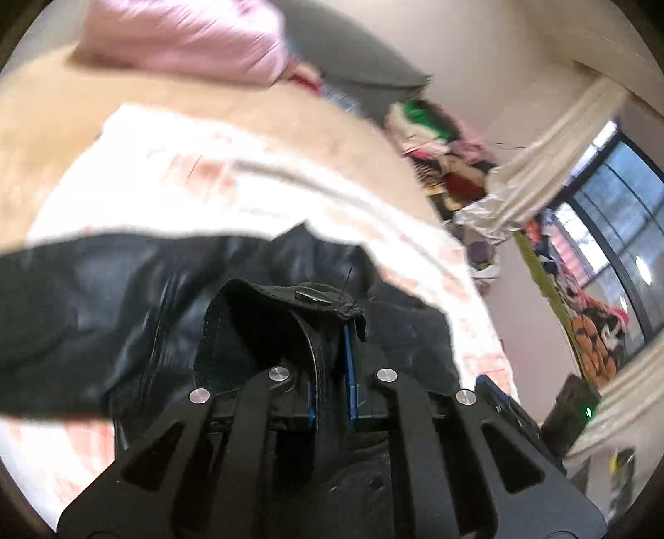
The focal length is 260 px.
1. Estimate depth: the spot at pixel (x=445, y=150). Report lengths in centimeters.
148.6 cm, roughly.
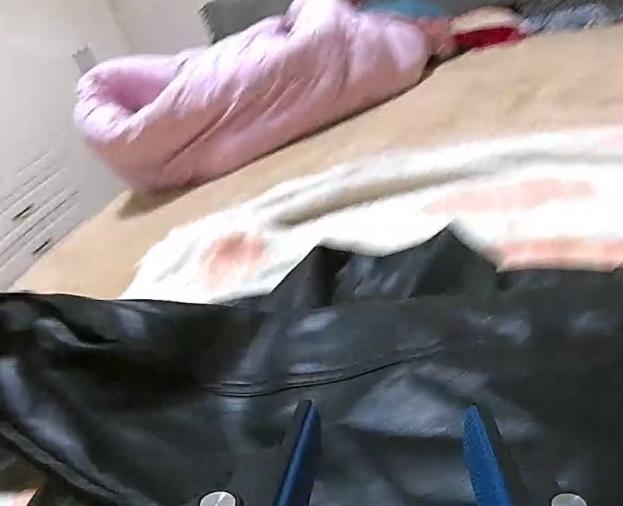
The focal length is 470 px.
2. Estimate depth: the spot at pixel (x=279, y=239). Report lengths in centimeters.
54.0 cm, roughly.
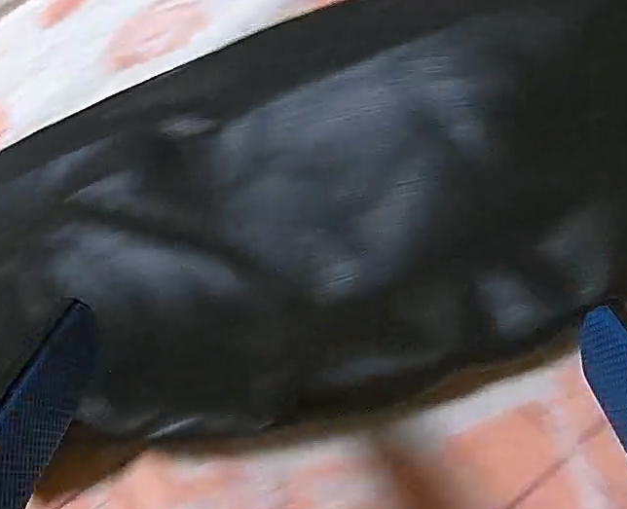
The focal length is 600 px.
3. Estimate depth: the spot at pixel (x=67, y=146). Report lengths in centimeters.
18.0 cm, roughly.
